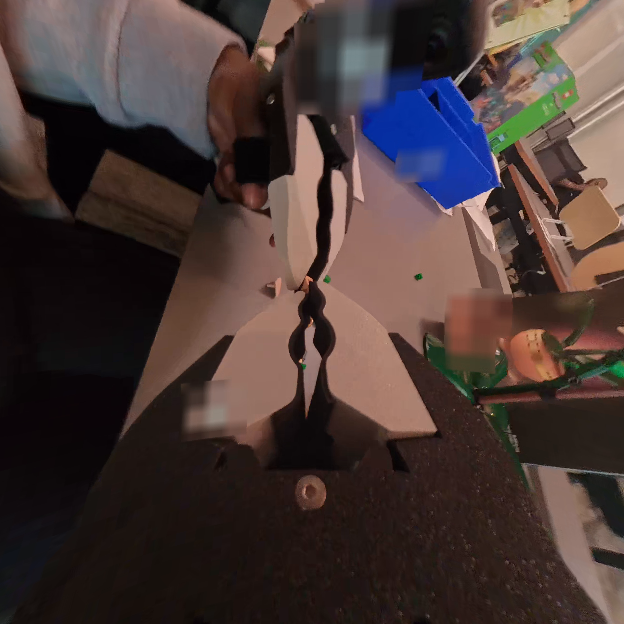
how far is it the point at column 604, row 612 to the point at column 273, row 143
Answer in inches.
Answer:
31 inches
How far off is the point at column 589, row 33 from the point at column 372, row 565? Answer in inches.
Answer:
291 inches
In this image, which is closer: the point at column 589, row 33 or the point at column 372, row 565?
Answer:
The point at column 372, row 565
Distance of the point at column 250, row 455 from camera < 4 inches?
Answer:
Yep
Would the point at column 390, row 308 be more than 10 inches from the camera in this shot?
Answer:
Yep
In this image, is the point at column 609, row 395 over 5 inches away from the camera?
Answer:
Yep
